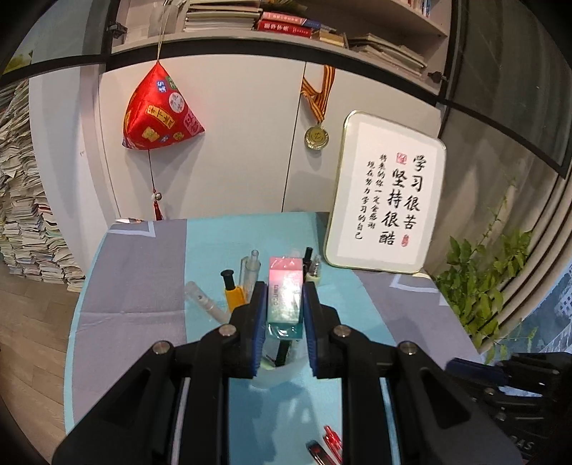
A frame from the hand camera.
distance from camera to the red ornament at <159, 111> (m)? Return JSON.
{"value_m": 0.305}
distance from camera to the spot at <455, 287> (m)? Return JSON.
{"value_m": 0.421}
distance from camera to the spot at <195, 84> (m)? Return JSON.
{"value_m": 0.380}
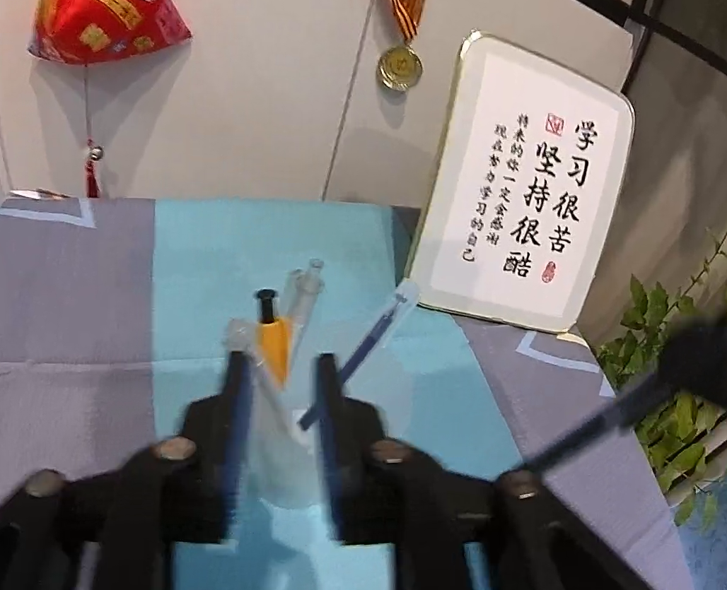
distance from camera to the medal at <400, 66> (m)? Return JSON.
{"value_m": 0.543}
distance from camera to the spot at <610, 251> (m)? Return JSON.
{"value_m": 0.832}
distance from camera to the spot at <163, 242> (m)? Return JSON.
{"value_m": 0.346}
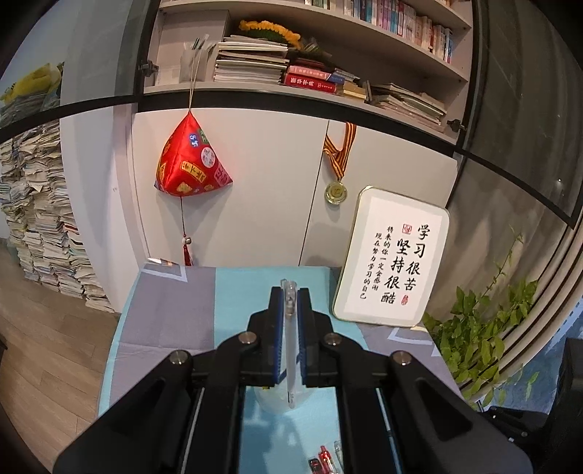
distance from camera to the spot at <447, 265> (m)? Return JSON.
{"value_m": 0.769}
distance from camera to the spot at <165, 165> (m)? Return JSON.
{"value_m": 0.380}
distance from camera to the spot at <233, 66> (m)? Return JSON.
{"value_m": 0.438}
